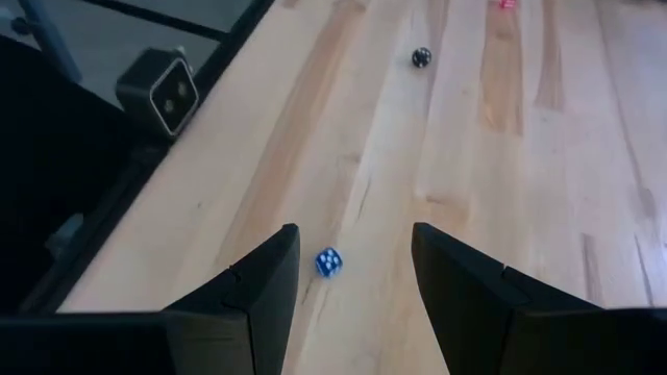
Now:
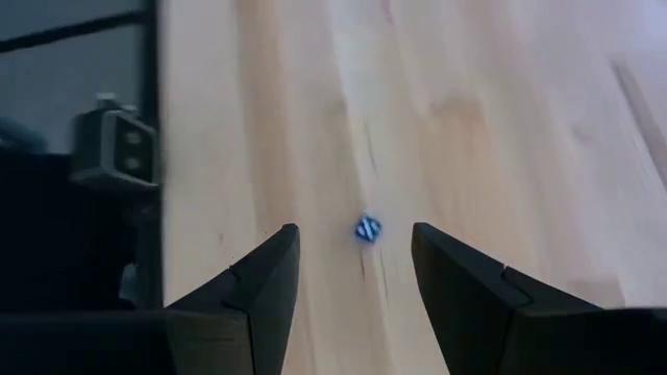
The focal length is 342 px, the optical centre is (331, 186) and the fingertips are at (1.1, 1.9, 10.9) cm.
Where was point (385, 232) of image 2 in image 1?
[342, 271]
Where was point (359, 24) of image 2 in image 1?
[401, 107]
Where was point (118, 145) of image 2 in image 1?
[168, 85]
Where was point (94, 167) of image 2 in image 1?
[140, 88]
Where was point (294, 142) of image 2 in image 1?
[304, 164]
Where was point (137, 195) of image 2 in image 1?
[153, 137]
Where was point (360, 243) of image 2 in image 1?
[315, 270]
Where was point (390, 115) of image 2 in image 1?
[392, 183]
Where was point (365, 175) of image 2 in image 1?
[348, 217]
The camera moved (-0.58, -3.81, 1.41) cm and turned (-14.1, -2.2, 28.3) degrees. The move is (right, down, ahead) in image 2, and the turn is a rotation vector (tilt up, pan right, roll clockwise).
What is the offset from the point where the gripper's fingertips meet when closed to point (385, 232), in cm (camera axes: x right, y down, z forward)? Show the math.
Match in image 1: (342, 271)
Lens distortion: small
Without the rotation = (342, 271) rotated by (14.1, 2.2, -28.3) degrees = (372, 171)
Shift in y = 171 − 232 = -61 px
Pixels from centre = 171 − 186 = -15 px
Depth = (focal length × move down − pixels from centre × move ahead) / shift = (342 × (-3.81) − (-15) × 1.41) / (-61) = (-1303.02 − (-21.15)) / (-61) = -1281.87 / (-61) = 21.0 cm
Right of the camera = (x − centre x) × depth / focal length = (385 − 331) × 21.0 / 342 = 3.3 cm
Down from the camera = (y − centre y) × depth / focal length = (232 − 186) × 21.0 / 342 = 2.8 cm
Offset = (right, down, depth) − fingertips = (3.3, 2.8, 21.0) − (1.1, 1.9, 10.9) = (2.2, 0.9, 10.1) cm
Between the fingers? no
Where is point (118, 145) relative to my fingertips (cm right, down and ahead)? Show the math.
Match in image 1: (168, 85)
Lens distortion: small
Without the rotation = (168, 85) rotated by (14.1, 2.2, -28.3) degrees = (121, 88)
Shift in y = 88 − 145 = -57 px
Pixels from centre = 88 − 186 = -98 px
Depth = (focal length × move down − pixels from centre × move ahead) / shift = (342 × (-3.81) − (-98) × 1.41) / (-57) = (-1303.02 − (-138.18)) / (-57) = -1164.84 / (-57) = 20.4 cm
Right of the camera ≈ -12.9 cm
Down from the camera ≈ -2.5 cm
Offset = (right, down, depth) − fingertips = (-12.9, -2.5, 20.4) − (1.1, 1.9, 10.9) = (-14.0, -4.4, 9.5) cm
Between the fingers? no
